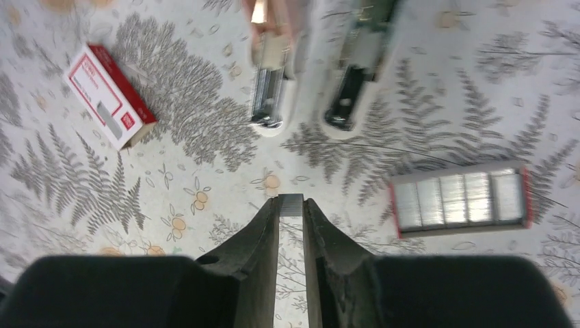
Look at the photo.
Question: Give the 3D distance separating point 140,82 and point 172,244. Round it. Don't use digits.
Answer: Five inches

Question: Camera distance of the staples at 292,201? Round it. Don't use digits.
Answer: Six inches

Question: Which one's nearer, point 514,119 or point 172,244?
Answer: Point 514,119

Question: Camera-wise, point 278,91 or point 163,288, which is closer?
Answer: Point 163,288

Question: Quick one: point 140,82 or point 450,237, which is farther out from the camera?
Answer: Point 140,82

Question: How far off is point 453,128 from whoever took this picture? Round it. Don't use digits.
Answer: Seven inches

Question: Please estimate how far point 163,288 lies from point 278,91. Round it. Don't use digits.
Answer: Six inches

